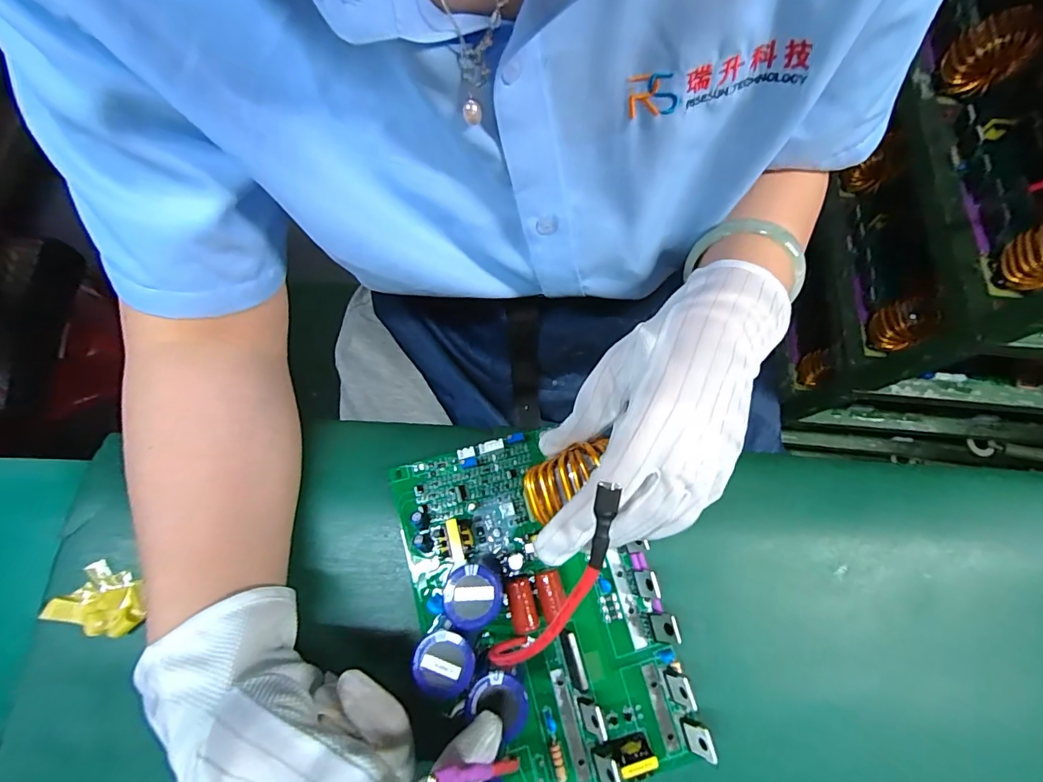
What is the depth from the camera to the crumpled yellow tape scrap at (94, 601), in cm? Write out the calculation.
Edge pixels: (38, 615), (145, 615)
Real size parallel to the image plane ≈ 6.1 cm
Size in pixels = 145 - 38 = 107 px
Focal length ≈ 460 px
Distance = focal length · real size / size in pixels = 460 · 6.1 / 107 = 26.2 cm
